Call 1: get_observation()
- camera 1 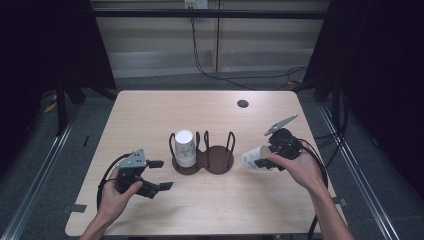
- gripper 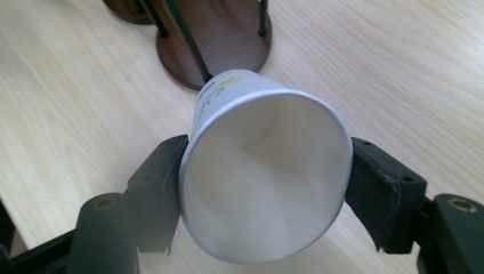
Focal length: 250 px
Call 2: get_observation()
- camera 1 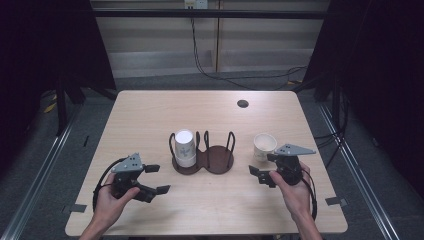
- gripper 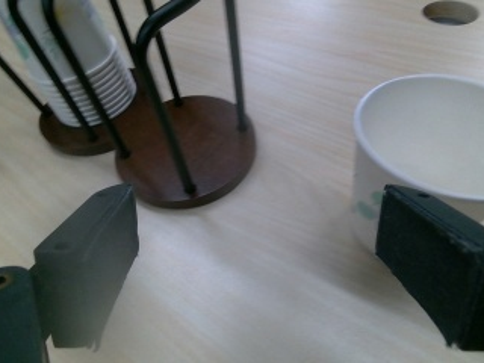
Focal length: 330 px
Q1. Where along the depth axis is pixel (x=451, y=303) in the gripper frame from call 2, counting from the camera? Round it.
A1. Approximately 7 cm

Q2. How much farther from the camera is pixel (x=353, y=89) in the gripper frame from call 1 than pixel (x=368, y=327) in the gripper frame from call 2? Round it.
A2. 4 cm

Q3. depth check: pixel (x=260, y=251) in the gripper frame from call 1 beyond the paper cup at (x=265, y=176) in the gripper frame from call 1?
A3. Nope

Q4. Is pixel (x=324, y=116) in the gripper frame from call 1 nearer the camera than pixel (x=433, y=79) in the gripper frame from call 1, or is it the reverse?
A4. Pixel (x=324, y=116) in the gripper frame from call 1

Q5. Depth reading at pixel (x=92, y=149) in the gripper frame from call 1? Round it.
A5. Approximately 22 cm

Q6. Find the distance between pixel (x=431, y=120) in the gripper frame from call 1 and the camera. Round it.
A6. Approximately 20 cm

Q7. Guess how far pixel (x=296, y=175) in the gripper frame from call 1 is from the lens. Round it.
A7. Approximately 12 cm

